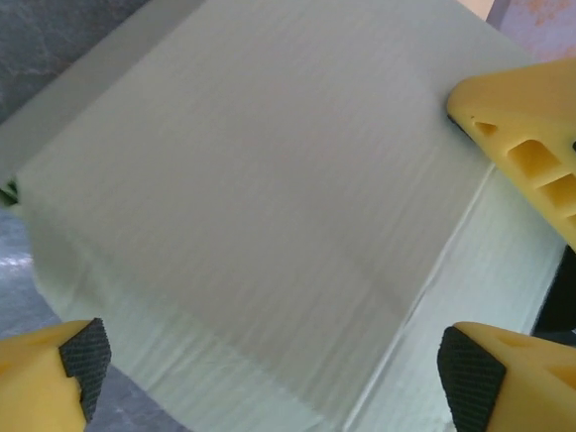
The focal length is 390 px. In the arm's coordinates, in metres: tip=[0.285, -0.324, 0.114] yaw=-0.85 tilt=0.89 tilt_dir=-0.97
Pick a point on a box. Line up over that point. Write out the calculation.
Box: pixel (244, 184)
Spot straight below the gripper: (273, 339)
Offset right in the image ≈ 0.017 m (measured in the arm's xy plane; from this camera angle, the point appears left of the landing spot)
Offset up in the image ≈ 0.028 m
Image right, in the arm's axes = (cos(yaw), sin(yaw)) = (cos(-0.85), sin(-0.85)) = (0.660, -0.751)
Image up, in the arm's axes = (-sin(yaw), cos(yaw)) = (0.751, 0.660)
Move = offset right × image right + offset up × image up = 0.017 × (0.660, -0.751) + 0.028 × (0.751, 0.660) = (0.032, 0.006) m
New position = tip + move = (0.285, -0.324) + (0.032, 0.006) = (0.317, -0.318) m
Length of the move = √(0.032² + 0.006²) = 0.033 m
Already lined up (within 0.02 m)? 0.033 ≥ 0.02, so no
